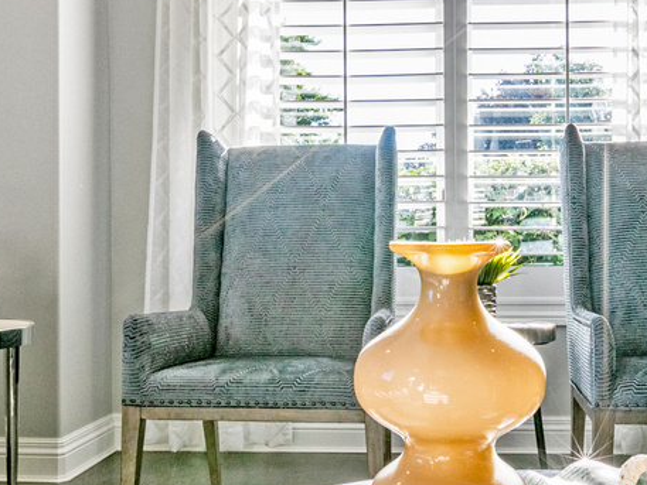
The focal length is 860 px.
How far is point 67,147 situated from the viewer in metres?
3.20

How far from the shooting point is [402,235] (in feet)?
11.5

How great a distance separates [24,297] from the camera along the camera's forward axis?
3133mm

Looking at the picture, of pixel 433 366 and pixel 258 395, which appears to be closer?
pixel 433 366

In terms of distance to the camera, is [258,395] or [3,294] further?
[3,294]

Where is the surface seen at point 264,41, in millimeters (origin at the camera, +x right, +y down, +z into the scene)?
(-230, -796, 3445)

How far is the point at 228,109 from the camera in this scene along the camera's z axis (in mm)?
3409

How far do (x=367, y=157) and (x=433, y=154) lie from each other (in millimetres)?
784

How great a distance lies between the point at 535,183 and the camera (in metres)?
3.43

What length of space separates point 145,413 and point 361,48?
75.1 inches

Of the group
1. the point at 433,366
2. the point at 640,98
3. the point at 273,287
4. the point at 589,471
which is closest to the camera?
the point at 433,366

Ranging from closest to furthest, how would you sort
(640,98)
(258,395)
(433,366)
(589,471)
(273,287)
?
(433,366)
(589,471)
(258,395)
(273,287)
(640,98)

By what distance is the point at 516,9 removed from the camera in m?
3.45

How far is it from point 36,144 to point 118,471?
3.98ft

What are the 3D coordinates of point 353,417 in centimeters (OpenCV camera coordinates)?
(8, 45, 218)

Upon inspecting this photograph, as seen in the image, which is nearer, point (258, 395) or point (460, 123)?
point (258, 395)

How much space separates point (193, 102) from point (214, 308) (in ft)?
3.45

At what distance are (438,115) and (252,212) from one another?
42.9 inches

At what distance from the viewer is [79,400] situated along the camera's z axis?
3.25 metres

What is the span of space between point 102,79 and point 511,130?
167 cm

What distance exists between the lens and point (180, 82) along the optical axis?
3.45 metres

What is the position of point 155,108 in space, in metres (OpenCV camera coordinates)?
(-0.66, -0.53, 3.46)

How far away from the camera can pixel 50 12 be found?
10.4 feet
